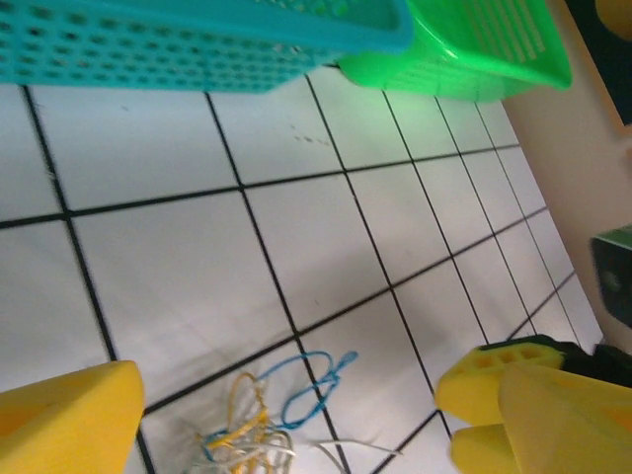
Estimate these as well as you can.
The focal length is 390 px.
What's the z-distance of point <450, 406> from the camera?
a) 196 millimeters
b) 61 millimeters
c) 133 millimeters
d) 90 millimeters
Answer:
a
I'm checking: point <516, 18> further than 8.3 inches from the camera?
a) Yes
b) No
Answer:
a
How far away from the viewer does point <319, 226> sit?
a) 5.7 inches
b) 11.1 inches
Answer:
b
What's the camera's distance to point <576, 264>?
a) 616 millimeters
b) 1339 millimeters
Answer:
a
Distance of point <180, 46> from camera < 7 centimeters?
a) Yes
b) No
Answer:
b
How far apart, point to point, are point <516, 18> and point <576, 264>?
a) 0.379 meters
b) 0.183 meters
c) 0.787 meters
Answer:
a
